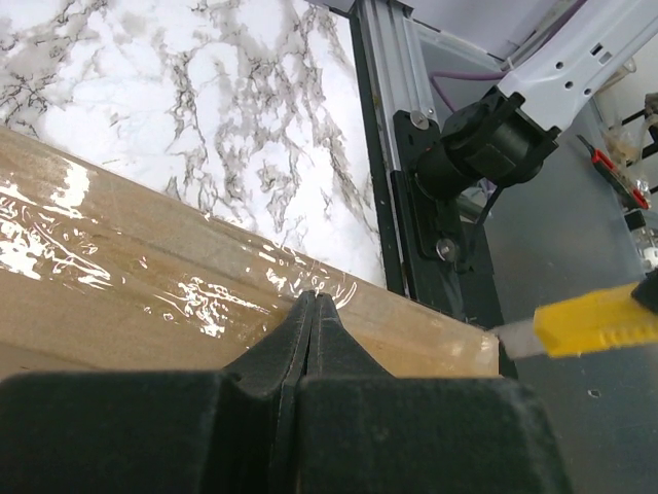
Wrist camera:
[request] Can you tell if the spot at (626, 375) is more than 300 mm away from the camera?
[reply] yes
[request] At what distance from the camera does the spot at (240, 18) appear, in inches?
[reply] 17.6 in
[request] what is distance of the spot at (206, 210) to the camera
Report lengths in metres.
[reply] 0.344 m
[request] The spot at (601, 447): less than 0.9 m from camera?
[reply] yes
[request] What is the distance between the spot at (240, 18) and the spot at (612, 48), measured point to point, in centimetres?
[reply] 36.5 cm
